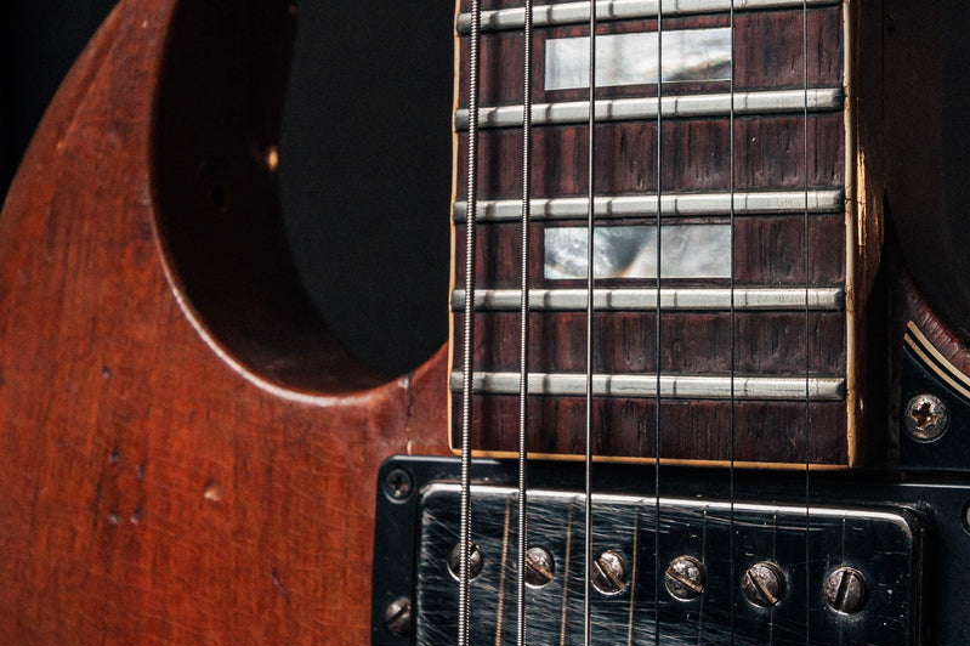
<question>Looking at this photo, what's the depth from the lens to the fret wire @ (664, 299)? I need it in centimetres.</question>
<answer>27.1 centimetres.</answer>
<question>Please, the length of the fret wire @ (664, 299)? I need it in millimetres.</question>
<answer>55 millimetres.</answer>
